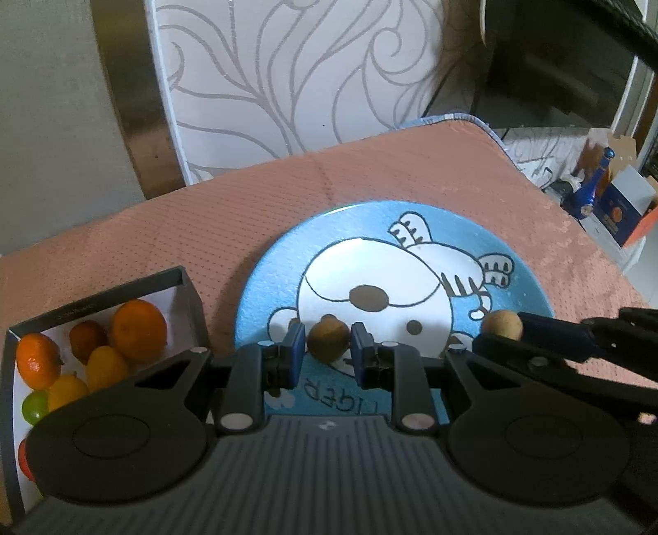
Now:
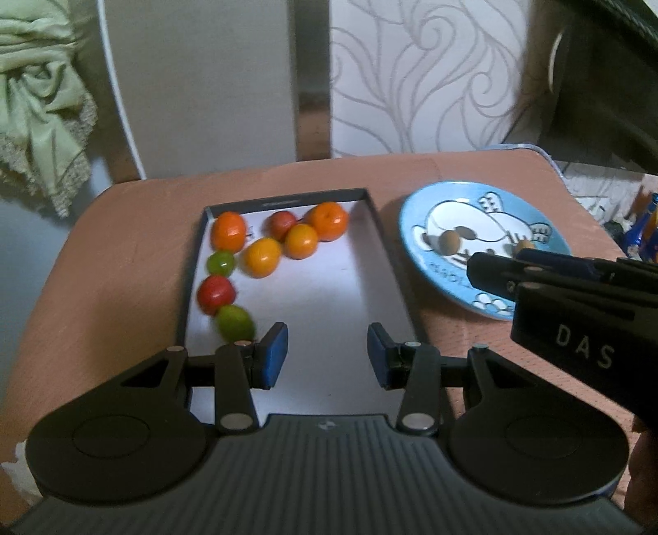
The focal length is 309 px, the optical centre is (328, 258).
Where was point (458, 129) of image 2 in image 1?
[362, 106]
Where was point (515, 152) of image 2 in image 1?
[442, 127]
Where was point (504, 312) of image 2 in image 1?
hidden
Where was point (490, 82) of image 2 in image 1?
[399, 39]
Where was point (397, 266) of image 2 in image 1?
hidden
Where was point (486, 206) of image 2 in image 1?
[403, 236]
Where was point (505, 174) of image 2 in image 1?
[430, 164]
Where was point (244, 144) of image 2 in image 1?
[78, 193]
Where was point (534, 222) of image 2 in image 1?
[484, 252]
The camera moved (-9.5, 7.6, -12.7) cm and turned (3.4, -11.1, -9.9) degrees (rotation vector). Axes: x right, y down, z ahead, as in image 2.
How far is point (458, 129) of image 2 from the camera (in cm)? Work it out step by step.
Same point in image 1: (362, 106)
Lens distortion: too large to triangulate
Depth by eye ≈ 56.2 cm
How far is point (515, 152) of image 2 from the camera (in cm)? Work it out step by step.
Same point in image 1: (442, 127)
Lens distortion: too large to triangulate
Depth by eye ≈ 51.4 cm
